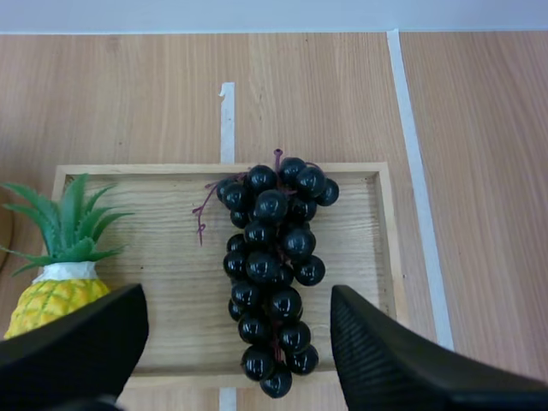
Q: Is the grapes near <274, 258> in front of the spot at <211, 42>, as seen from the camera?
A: Yes.
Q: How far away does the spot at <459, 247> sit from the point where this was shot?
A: 27.2cm.
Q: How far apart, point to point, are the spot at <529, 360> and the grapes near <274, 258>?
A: 21.7cm.
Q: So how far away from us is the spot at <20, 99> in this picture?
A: 29.8cm.
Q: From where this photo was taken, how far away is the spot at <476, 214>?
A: 28.1cm.
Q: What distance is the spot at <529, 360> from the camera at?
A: 25.0cm.
